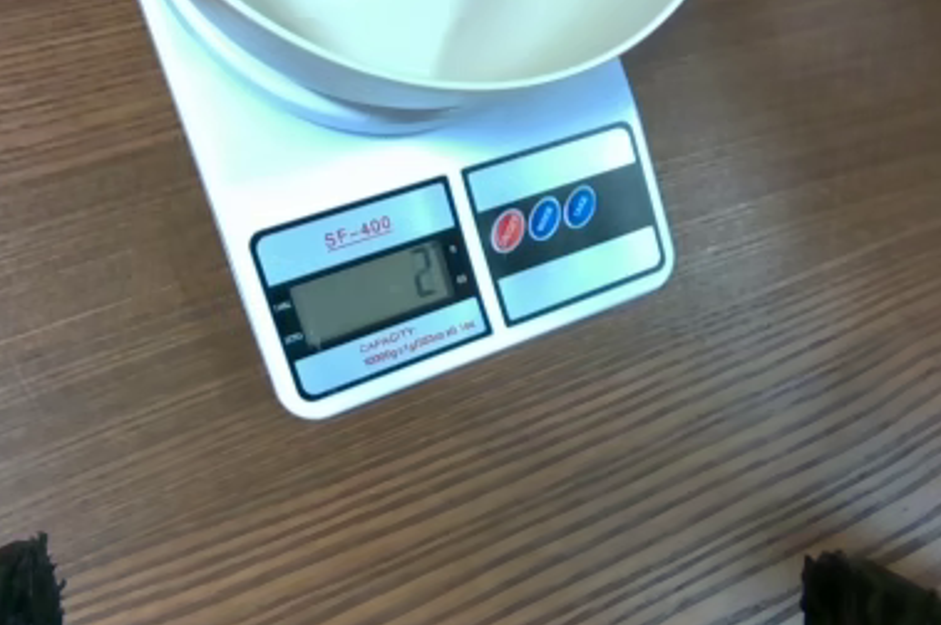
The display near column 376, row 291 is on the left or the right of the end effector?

Left.

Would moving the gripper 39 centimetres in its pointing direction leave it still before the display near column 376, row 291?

No.

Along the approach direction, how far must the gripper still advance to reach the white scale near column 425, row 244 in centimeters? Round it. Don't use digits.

Seventeen centimetres.

